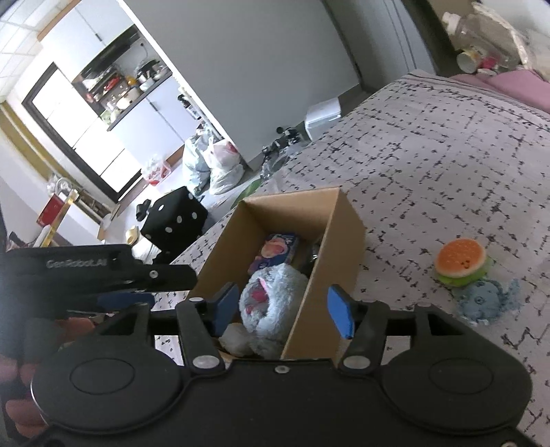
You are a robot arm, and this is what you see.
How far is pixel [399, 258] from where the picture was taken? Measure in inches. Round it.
11 in

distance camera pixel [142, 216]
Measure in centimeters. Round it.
195 cm

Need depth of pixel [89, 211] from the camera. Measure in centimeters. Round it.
236 cm

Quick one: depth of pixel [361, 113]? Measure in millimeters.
481 mm

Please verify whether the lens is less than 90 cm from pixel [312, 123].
no

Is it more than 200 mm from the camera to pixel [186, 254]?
yes

